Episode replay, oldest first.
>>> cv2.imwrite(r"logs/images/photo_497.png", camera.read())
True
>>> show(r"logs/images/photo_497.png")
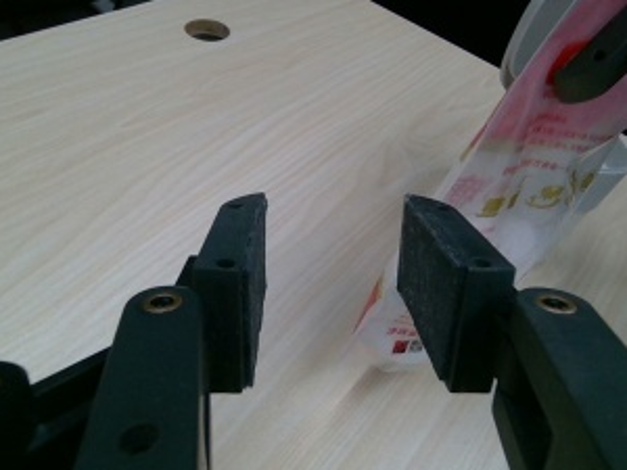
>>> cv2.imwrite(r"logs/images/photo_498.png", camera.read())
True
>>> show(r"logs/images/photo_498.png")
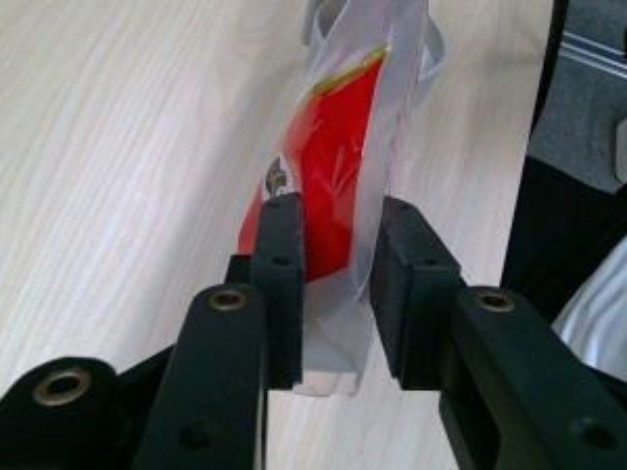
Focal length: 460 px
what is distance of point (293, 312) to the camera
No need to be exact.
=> That's 0.09m.
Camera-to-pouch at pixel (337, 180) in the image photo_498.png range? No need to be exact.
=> The pouch at pixel (337, 180) in the image photo_498.png sits about 0.11m away.
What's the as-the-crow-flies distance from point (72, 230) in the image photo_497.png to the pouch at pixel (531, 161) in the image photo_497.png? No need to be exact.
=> Best guess: 0.28m.
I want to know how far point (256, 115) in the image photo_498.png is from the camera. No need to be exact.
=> Depth: 0.37m.
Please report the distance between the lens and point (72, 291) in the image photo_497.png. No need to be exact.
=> Point (72, 291) in the image photo_497.png sits about 0.27m away.
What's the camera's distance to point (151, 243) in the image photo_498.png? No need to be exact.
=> Its depth is about 0.32m.
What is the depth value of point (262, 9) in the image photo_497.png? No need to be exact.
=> The camera is 0.55m from point (262, 9) in the image photo_497.png.
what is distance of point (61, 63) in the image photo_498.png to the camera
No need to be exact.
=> Approximately 0.36m.
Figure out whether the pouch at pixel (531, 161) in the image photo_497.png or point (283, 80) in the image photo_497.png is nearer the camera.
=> The pouch at pixel (531, 161) in the image photo_497.png is nearer.
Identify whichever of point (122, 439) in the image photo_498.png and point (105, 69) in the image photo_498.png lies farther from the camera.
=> Probably point (105, 69) in the image photo_498.png.
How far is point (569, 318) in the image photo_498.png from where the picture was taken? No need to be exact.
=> About 0.39m from the camera.
